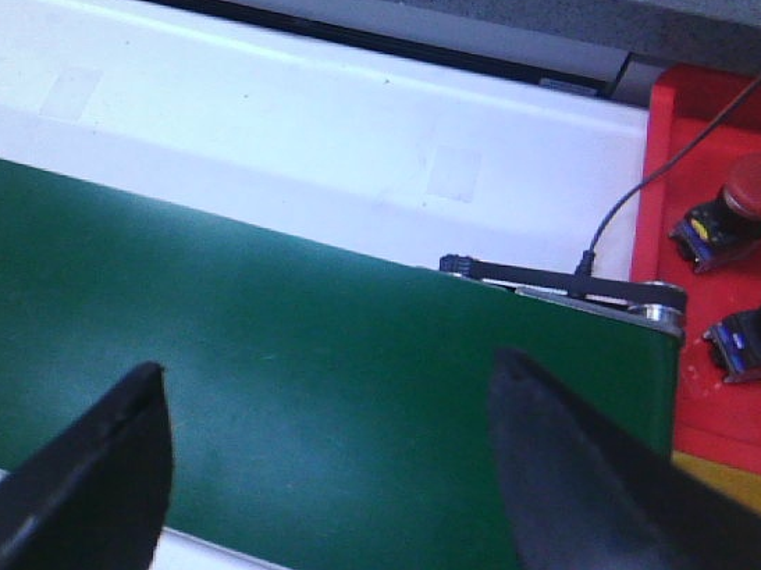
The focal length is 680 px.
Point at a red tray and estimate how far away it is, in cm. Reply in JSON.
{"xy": [724, 421], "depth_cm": 36.1}
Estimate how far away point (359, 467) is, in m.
0.296
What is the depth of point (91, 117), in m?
0.482
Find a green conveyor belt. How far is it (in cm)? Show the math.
Location: (329, 369)
Endpoints: (210, 538), (288, 237)
Span in pixels = √((288 - 210)² + (538 - 237)²) = 311 px
Real span ≈ 14.2 cm
Depth = focal length × real span / span in pixels = 680 × 14.2 / 311 = 31.0 cm
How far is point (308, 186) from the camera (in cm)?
44.7
